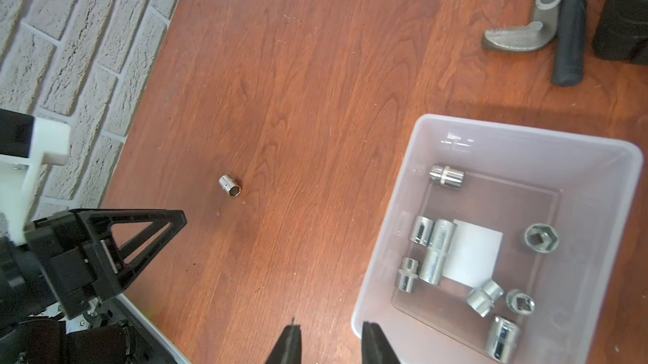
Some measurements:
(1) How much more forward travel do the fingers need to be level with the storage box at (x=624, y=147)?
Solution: 2.4 inches.
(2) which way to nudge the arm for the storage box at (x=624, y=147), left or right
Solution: Right.
